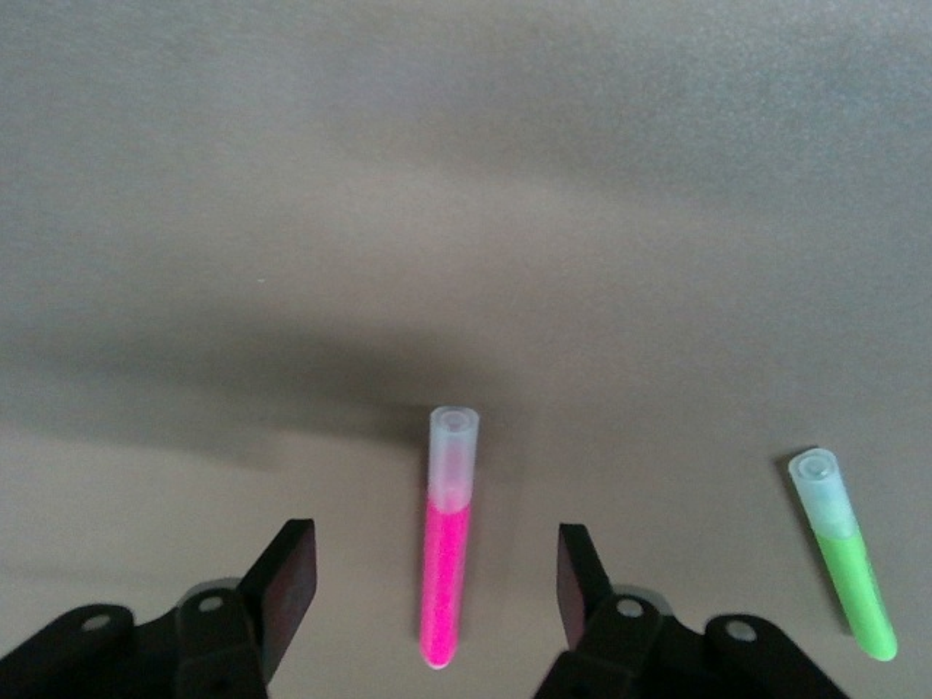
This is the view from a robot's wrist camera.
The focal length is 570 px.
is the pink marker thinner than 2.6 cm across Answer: yes
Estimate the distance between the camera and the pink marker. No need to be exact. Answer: 18 cm
